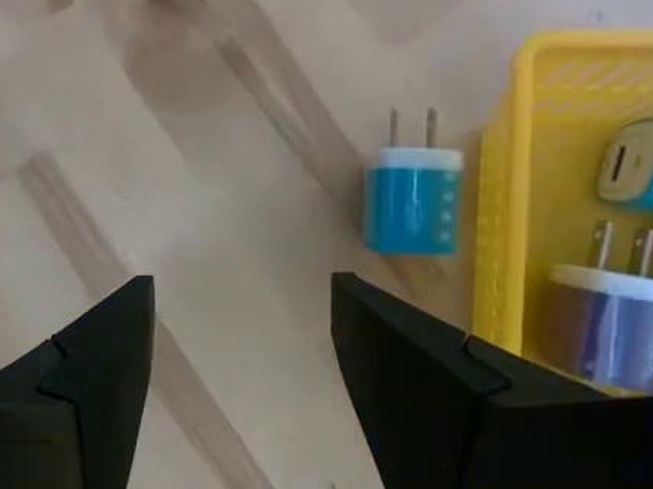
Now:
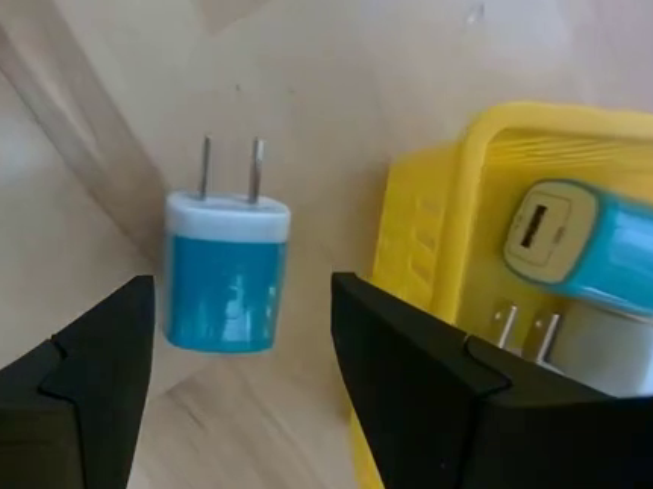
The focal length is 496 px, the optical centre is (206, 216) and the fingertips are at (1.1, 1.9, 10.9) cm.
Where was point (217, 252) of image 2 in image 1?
[408, 177]
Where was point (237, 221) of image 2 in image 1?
[422, 154]
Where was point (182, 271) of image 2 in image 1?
[382, 193]
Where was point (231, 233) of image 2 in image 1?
[418, 163]
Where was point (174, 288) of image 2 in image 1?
[376, 206]
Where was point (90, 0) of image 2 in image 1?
[304, 34]
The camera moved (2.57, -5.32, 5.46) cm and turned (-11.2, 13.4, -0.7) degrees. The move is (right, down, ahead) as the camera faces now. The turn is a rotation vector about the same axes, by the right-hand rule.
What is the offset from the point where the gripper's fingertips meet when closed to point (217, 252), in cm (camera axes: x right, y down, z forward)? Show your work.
Match in image 1: (408, 177)
Lens distortion: small
Without the rotation = (408, 177) rotated by (11.2, -13.4, 0.7) degrees = (288, 84)
Parallax in y = 84 - 252 = -168 px
Pixels from centre = 84 - 216 = -132 px
Depth = (focal length * move down - pixels from centre * move ahead) / parallax = (496 * (-5.32) - (-132) * 5.46) / (-168) = (-2638.72 - (-720.72)) / (-168) = -1918 / (-168) = 11.4 cm
Right of the camera = (x - centre x) * depth / focal length = (217 - 206) * 11.4 / 496 = 0.3 cm
Down from the camera = (y - centre y) * depth / focal length = (252 - 216) * 11.4 / 496 = 0.8 cm
From the fingertips = (right, down, depth) - fingertips = (0.3, 0.8, 11.4) - (1.1, 1.9, 10.9) = (-0.8, -1.1, 0.5) cm
Between the fingers? maybe
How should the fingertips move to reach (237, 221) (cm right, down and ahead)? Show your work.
Match in image 1: (422, 154)
Lens distortion: small
Without the rotation = (422, 154) rotated by (11.2, -13.4, 0.7) degrees = (302, 61)
Parallax in y = 61 - 221 = -160 px
Pixels from centre = 61 - 216 = -155 px
Depth = (focal length * move down - pixels from centre * move ahead) / parallax = (496 * (-5.32) - (-155) * 5.46) / (-160) = (-2638.72 - (-846.3)) / (-160) = -1792.42 / (-160) = 11.2 cm
Right of the camera = (x - centre x) * depth / focal length = (237 - 206) * 11.2 / 496 = 0.7 cm
Down from the camera = (y - centre y) * depth / focal length = (221 - 216) * 11.2 / 496 = 0.1 cm
From the fingertips = (right, down, depth) - fingertips = (0.7, 0.1, 11.2) - (1.1, 1.9, 10.9) = (-0.4, -1.8, 0.3) cm
Between the fingers? maybe
